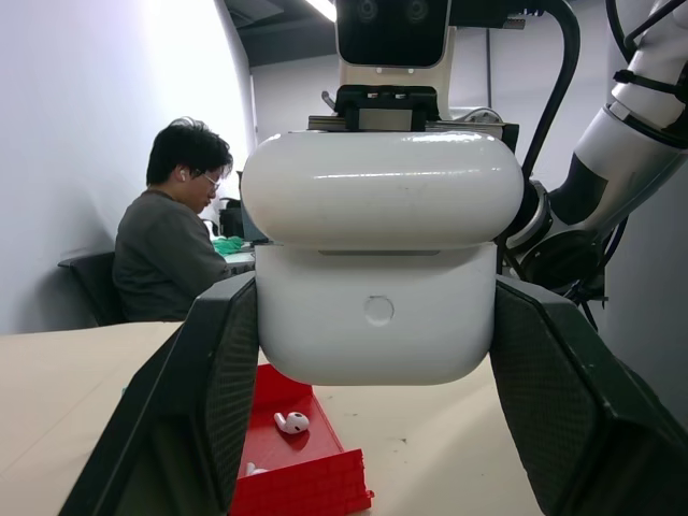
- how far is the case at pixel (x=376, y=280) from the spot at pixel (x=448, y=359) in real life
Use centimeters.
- 2.2 cm.
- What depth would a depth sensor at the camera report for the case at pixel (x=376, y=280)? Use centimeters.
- 8.6 cm.
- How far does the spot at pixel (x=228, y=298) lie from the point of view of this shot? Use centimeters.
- 8.0 cm.
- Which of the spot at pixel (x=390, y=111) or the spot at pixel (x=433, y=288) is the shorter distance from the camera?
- The spot at pixel (x=433, y=288).
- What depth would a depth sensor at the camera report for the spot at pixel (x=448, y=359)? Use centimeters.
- 8.6 cm.
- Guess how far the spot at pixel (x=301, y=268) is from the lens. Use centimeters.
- 8.7 cm.
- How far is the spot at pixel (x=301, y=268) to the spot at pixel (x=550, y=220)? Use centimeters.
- 30.8 cm.
